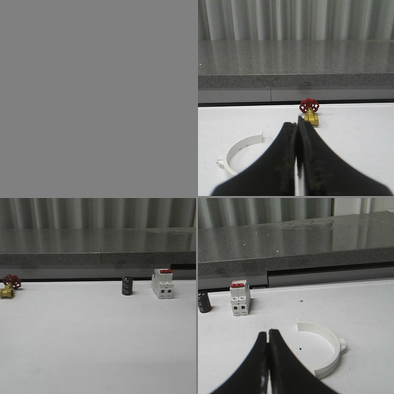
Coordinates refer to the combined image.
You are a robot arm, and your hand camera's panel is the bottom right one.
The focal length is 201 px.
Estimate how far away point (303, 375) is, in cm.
7.0
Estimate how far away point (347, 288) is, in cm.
54.0
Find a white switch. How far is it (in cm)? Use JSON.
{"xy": [239, 298], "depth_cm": 46.1}
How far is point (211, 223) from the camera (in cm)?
101.4
